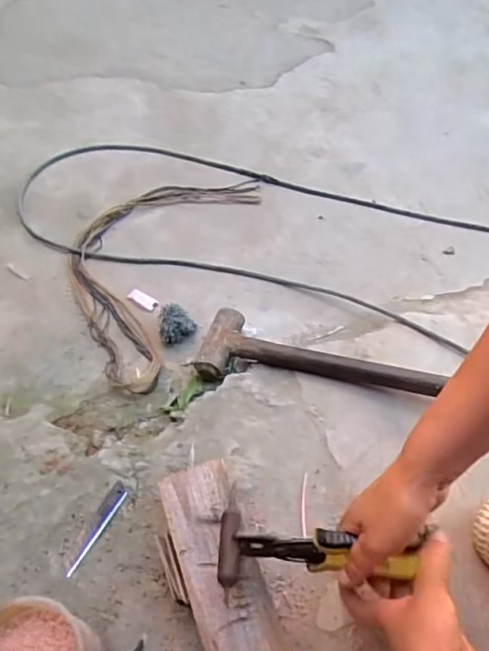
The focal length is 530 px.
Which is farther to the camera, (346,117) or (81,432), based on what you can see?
(346,117)

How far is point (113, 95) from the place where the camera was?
100.8cm

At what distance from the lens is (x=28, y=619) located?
40.8cm

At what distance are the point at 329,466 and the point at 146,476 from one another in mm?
205

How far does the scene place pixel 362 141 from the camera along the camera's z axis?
965 mm

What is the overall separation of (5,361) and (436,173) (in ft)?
2.466

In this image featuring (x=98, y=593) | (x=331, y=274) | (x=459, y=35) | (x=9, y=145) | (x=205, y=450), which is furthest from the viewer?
(x=459, y=35)

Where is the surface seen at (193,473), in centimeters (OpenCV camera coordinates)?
(-5.2, 15.0, 53.2)

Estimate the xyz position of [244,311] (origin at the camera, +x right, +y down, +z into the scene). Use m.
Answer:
(0.000, -0.020, 0.750)

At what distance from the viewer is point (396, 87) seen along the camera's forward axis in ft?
3.401

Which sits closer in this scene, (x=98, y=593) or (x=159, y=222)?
(x=98, y=593)

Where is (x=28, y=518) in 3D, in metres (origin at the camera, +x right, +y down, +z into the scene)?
(-0.229, 0.205, 0.561)

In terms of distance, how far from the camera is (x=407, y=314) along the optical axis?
2.371ft

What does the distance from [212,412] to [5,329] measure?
32.7 centimetres

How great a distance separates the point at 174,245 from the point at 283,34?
2.057ft

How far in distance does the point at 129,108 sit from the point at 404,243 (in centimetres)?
57.3

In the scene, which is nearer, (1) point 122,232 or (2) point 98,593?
(2) point 98,593

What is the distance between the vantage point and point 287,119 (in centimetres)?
99.6

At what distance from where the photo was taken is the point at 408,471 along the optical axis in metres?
0.413

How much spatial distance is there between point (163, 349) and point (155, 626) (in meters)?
0.331

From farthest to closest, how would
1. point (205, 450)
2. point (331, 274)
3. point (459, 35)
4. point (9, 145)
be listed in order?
1. point (459, 35)
2. point (9, 145)
3. point (331, 274)
4. point (205, 450)

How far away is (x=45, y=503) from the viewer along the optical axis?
57.0 centimetres

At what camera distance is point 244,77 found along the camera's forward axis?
3.508ft
